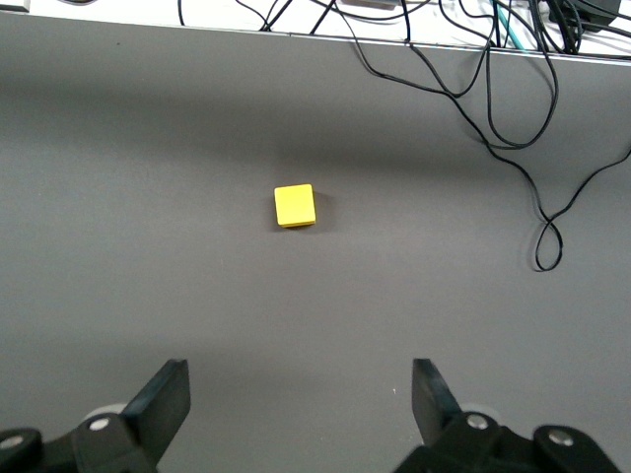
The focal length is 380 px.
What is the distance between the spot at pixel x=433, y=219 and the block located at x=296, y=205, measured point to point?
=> about 20.4 centimeters
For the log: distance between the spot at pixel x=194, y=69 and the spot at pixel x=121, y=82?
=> about 11.1 centimeters
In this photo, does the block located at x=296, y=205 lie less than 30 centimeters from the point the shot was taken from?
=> no
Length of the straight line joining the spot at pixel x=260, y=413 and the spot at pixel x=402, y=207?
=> about 36.1 centimeters
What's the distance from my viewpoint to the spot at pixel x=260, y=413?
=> about 54.3 centimeters
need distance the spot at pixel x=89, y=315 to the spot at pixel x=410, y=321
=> about 46.7 centimeters
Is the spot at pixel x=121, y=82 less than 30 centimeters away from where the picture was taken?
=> no
